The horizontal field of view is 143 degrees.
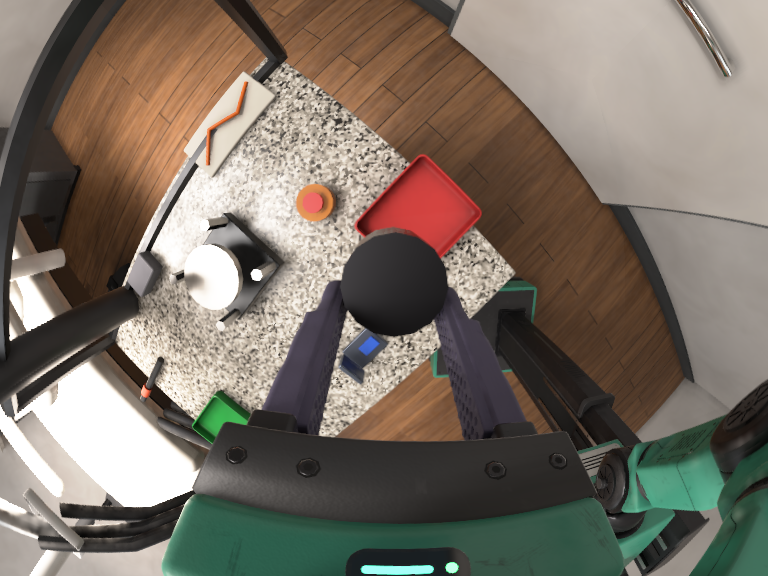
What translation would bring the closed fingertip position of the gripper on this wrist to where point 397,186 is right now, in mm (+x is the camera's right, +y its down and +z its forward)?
(15, -147, 245)

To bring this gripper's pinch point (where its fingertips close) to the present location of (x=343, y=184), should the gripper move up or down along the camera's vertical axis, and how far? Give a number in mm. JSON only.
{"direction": "up", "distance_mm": 151}

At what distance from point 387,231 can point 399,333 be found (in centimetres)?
4.7

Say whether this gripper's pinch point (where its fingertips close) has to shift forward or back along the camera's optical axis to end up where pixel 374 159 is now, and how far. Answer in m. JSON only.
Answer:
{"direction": "forward", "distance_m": 0.237}

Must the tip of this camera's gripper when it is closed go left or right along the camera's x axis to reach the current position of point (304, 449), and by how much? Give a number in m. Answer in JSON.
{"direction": "left", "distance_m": 0.020}

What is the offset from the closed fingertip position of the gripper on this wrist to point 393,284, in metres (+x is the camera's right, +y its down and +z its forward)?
(0.000, -0.006, -0.034)

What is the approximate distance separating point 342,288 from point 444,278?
45mm

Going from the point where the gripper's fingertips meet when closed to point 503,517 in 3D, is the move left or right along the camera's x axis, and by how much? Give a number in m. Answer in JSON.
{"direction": "right", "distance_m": 0.017}

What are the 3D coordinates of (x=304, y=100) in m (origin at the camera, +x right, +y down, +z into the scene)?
(-0.116, -0.273, 0.379)

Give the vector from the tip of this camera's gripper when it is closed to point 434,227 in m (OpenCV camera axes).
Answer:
(0.068, -0.091, 0.260)

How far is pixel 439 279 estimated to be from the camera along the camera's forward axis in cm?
13.4

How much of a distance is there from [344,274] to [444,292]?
4.5 cm

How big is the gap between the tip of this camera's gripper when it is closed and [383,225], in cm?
27.6

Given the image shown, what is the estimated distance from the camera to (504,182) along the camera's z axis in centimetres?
127.4

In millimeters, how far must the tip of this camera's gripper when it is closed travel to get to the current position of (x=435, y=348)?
339

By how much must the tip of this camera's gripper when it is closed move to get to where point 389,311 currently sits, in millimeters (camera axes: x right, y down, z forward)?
(-1, 6, -30)

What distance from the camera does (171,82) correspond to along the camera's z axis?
1.10 metres

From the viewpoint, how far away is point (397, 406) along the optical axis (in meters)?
1.60

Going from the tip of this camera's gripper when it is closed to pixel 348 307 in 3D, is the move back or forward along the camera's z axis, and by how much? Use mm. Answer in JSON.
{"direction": "back", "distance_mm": 31}

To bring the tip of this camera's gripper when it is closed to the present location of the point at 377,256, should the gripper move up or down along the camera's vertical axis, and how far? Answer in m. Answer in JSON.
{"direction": "up", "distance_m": 0.018}
